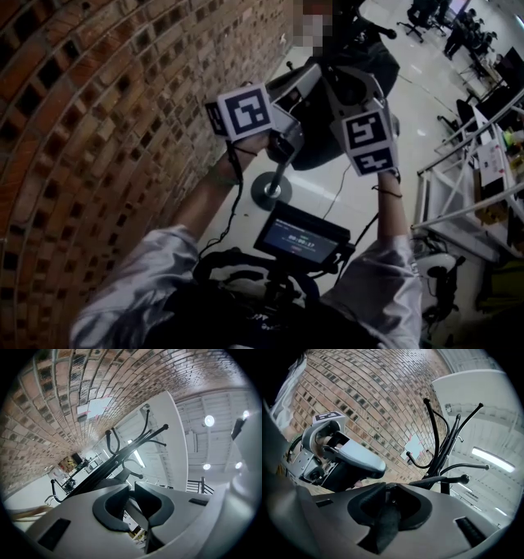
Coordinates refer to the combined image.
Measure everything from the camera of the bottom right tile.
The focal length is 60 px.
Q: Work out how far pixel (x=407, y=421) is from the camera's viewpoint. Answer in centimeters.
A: 57.3
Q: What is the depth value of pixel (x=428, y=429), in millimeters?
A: 748
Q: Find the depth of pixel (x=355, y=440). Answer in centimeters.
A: 43.6
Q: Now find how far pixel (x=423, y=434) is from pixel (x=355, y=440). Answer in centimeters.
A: 77.3
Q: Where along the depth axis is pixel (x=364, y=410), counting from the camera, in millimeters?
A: 392
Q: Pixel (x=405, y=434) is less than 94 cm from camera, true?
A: yes
